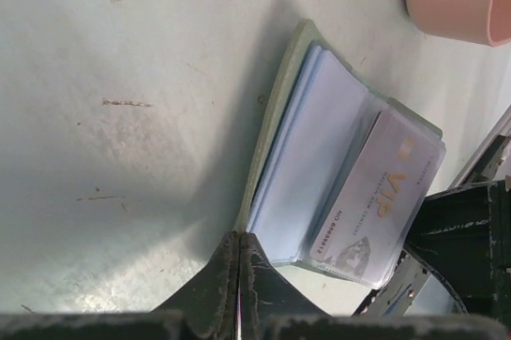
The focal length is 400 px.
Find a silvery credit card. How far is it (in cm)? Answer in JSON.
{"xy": [359, 241], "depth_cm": 20.9}
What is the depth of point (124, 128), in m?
0.116
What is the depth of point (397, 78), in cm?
23.3
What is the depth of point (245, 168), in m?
0.163
